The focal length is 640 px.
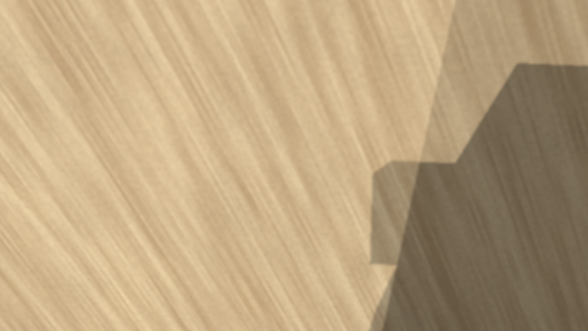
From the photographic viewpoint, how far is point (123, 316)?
0.107 metres

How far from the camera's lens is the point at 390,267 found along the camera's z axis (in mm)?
98

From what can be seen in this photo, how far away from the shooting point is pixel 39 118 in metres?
0.094

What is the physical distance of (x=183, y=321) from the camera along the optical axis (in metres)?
0.106

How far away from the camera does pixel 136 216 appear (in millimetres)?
99

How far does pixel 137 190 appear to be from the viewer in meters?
0.097

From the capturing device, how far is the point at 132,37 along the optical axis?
87 millimetres

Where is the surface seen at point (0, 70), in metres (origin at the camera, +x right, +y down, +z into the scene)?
(-0.040, -0.013, 0.091)

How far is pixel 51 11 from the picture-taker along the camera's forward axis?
0.286 feet

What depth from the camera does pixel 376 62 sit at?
85 mm
